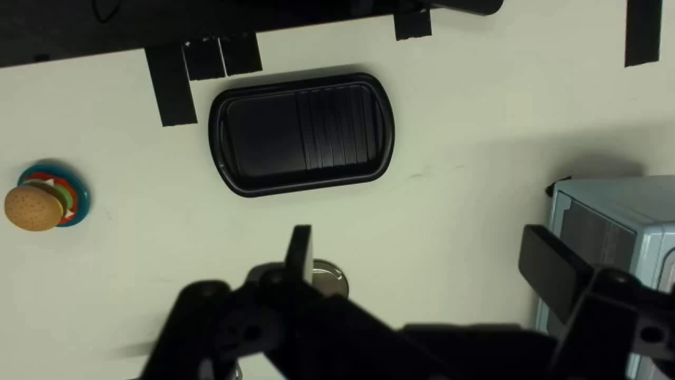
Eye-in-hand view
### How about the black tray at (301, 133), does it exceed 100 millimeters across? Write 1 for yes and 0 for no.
1

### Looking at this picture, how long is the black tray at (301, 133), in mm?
Around 256 millimeters, longest side.

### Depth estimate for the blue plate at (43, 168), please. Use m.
Approximately 0.550 meters.

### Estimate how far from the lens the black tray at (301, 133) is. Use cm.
55.2 centimeters or so.

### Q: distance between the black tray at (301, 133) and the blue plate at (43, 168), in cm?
roughly 36.9 centimeters

